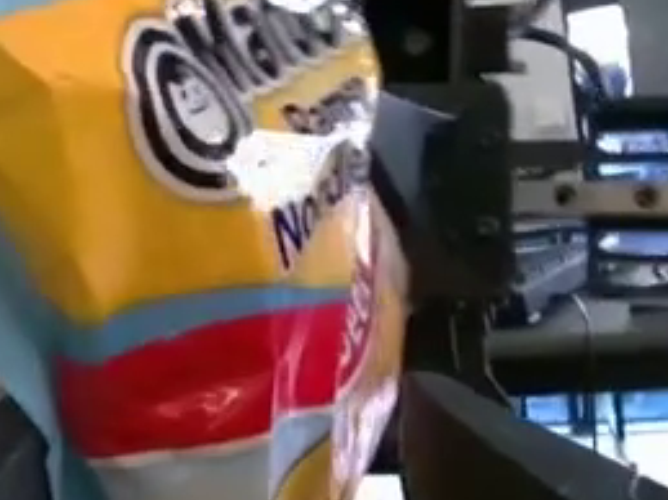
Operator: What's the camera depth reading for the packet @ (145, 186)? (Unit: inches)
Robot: Estimated at 3.5 in.
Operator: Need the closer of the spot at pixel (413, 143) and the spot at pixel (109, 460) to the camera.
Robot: the spot at pixel (109, 460)
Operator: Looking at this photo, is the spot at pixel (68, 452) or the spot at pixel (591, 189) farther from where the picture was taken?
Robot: The spot at pixel (591, 189) is the farther one.
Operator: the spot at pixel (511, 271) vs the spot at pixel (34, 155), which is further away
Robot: That's the spot at pixel (511, 271).
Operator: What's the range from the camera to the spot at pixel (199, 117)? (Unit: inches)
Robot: Somewhere near 3.7 in.
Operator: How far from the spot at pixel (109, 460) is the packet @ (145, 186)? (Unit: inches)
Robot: Best guess: 1.2 in.
